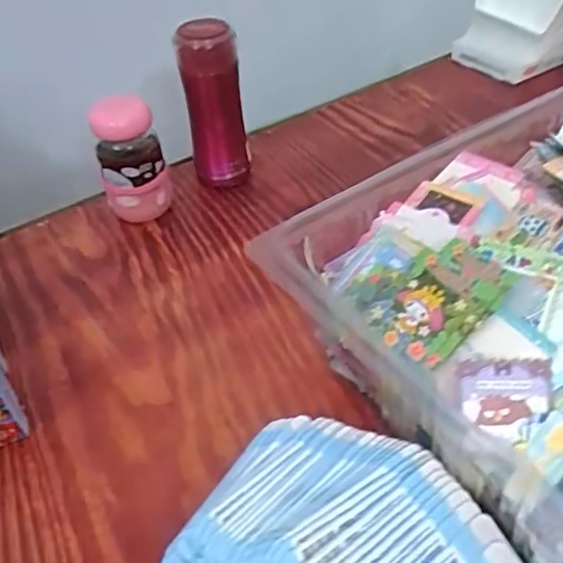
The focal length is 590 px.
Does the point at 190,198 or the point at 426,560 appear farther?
the point at 190,198

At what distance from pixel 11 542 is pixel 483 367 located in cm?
35.5

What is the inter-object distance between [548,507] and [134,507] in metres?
0.286

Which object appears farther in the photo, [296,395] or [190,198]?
[190,198]

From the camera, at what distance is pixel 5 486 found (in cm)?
45.7

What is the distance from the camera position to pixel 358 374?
473 millimetres

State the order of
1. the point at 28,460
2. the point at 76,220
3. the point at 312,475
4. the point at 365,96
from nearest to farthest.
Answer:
1. the point at 312,475
2. the point at 28,460
3. the point at 76,220
4. the point at 365,96

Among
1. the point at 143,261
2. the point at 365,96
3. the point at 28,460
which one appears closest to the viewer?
the point at 28,460

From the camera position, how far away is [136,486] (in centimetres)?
45.2

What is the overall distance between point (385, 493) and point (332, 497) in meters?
0.035

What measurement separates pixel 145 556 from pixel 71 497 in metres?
0.081

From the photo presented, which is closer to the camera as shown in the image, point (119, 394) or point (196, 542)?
point (196, 542)

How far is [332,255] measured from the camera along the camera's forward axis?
49.3 centimetres

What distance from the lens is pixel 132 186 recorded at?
653 millimetres

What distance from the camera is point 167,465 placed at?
18.24 inches

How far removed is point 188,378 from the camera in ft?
1.712

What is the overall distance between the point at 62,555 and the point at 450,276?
1.119 feet

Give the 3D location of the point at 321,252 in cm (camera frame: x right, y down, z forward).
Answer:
(3.3, -2.3, 48.3)

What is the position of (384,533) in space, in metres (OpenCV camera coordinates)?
(0.065, 0.158, 0.369)

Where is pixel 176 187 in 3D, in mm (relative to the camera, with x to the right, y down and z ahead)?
(-132, -118, 738)

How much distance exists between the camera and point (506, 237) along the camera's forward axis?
43.0 centimetres

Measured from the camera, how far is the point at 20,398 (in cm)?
52.1

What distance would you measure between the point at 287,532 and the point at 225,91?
0.459m
